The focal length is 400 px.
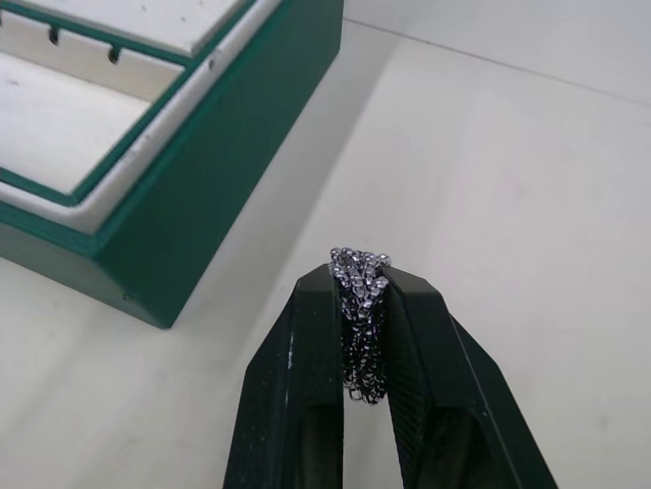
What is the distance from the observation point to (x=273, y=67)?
14.2 centimetres

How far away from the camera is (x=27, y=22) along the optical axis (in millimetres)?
125

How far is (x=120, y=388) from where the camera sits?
0.124 metres

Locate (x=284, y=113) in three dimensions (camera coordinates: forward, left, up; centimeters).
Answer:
(16.8, 1.7, 5.5)

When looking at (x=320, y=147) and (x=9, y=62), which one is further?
(x=320, y=147)

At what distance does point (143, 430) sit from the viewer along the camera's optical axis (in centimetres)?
11.8

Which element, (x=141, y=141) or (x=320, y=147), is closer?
(x=141, y=141)

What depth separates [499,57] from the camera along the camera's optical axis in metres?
0.205

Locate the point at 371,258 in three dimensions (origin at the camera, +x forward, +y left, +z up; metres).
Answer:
(0.095, -0.011, -0.004)

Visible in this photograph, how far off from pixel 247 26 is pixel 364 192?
75 mm

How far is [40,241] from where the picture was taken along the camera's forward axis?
9.4 cm

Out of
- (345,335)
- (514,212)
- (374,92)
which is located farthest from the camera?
(374,92)

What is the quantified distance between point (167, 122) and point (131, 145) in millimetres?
12

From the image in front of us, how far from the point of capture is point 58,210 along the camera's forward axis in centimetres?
8.7

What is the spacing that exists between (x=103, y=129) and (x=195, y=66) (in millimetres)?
36

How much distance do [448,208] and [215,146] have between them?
92 millimetres

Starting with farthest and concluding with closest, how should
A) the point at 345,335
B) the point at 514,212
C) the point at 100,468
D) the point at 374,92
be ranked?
the point at 374,92 → the point at 514,212 → the point at 100,468 → the point at 345,335

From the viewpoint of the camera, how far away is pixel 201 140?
4.49 inches

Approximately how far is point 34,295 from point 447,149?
6.70 inches

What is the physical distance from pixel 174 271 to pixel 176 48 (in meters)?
0.067

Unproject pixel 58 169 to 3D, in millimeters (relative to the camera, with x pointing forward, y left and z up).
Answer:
(111, 75, 21)

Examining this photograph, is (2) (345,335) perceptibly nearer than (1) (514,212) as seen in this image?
Yes

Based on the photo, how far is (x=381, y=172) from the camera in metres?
0.169
